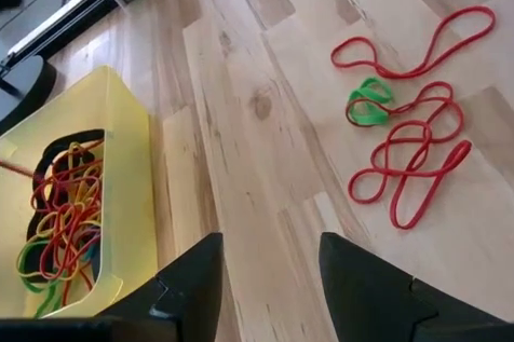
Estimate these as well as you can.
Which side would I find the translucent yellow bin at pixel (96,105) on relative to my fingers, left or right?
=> left
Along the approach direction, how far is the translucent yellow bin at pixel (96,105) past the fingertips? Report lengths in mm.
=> 297 millimetres
